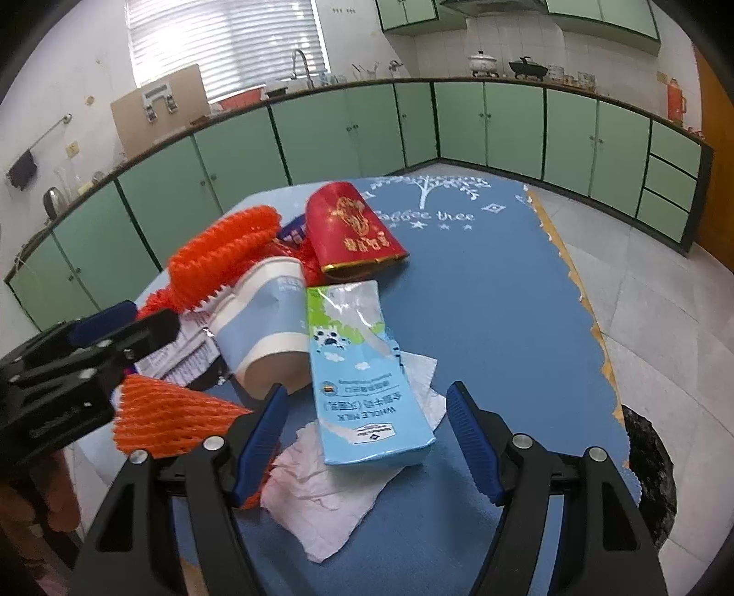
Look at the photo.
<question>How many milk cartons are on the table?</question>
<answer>One milk carton.</answer>
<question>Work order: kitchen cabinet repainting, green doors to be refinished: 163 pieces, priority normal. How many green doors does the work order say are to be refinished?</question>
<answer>163 pieces</answer>
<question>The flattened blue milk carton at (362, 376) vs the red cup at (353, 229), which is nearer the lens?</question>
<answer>The flattened blue milk carton</answer>
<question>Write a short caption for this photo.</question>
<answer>A gripper approaches a pile of discarded packaging on a kitchen table.</answer>
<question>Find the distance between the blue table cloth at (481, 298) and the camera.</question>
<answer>Approximately 0.21 m</answer>
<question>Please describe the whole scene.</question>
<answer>A gripper reaches over a table with a blue cover, where cartons, paper containers, crumpled tissue and orange and red packaging are gathered in a pile. Behind the table is a kitchen with light green cabinets, a window with blinds and pots on the far counter.</answer>
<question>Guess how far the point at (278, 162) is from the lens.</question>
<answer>Approximately 1.35 m</answer>
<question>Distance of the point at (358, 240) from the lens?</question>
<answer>Approximately 0.22 m</answer>
